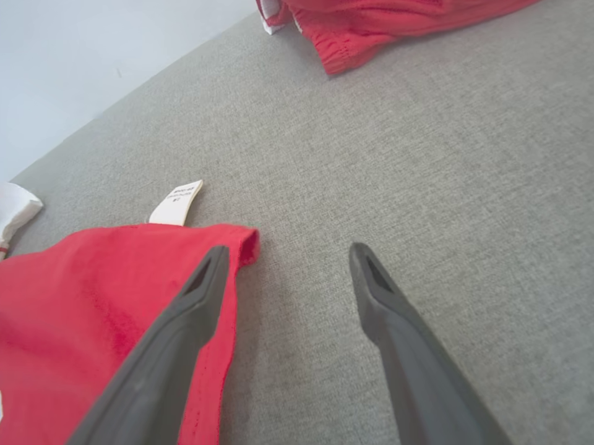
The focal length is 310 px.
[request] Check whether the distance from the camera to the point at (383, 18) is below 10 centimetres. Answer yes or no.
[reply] no
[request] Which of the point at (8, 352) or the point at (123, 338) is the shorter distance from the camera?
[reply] the point at (123, 338)
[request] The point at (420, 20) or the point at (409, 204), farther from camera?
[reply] the point at (420, 20)
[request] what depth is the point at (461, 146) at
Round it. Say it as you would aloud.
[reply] thirteen centimetres
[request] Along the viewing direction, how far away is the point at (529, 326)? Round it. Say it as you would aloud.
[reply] nine centimetres
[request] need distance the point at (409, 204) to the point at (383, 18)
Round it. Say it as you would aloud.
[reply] twelve centimetres
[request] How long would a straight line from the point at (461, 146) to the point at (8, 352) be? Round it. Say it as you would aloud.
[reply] twenty-seven centimetres
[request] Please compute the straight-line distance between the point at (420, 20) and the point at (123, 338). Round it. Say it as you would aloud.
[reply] twenty-three centimetres
